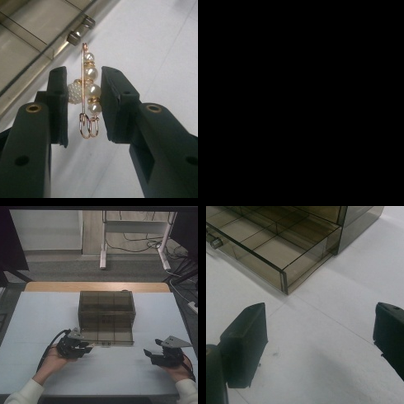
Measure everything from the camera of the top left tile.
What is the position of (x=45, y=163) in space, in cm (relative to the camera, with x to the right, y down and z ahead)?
(-1.6, 1.9, 5.1)

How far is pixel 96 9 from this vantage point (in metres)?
0.203

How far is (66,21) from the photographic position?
18.6 cm

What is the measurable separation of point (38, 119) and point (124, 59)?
136 mm

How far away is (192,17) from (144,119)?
0.213 metres

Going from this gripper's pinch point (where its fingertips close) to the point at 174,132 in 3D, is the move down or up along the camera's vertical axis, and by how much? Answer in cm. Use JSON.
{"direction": "down", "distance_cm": 1.7}

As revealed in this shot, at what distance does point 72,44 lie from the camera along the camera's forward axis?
6.34 inches

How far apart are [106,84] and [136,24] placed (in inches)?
5.56

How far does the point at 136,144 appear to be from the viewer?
0.274 ft

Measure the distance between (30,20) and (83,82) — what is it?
12.4 centimetres

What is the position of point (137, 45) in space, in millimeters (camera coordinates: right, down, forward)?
(39, -57, 196)

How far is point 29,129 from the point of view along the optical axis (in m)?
0.062

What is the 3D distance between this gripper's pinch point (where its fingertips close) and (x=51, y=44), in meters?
0.056

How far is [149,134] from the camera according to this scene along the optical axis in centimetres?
7.0

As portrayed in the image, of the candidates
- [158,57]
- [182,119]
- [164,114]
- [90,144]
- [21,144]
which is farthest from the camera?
[158,57]

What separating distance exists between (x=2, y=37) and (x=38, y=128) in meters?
0.140

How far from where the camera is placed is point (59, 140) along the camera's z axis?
0.280 ft

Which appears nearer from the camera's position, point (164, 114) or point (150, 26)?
point (164, 114)

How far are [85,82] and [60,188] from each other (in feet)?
0.274

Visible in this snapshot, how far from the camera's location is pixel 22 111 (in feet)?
0.232

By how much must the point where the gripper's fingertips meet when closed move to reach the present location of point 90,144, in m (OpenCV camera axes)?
(0.004, 0.042, 0.038)

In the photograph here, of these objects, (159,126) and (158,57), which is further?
(158,57)

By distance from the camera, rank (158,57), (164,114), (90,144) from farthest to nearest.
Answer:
(158,57) → (90,144) → (164,114)

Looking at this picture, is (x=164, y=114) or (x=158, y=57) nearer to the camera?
(x=164, y=114)

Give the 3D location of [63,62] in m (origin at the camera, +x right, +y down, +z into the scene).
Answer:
(-0.033, -0.035, 0.167)

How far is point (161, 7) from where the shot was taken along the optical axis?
0.750ft

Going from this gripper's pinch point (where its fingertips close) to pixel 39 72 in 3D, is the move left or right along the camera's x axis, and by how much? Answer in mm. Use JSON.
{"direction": "left", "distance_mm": 43}
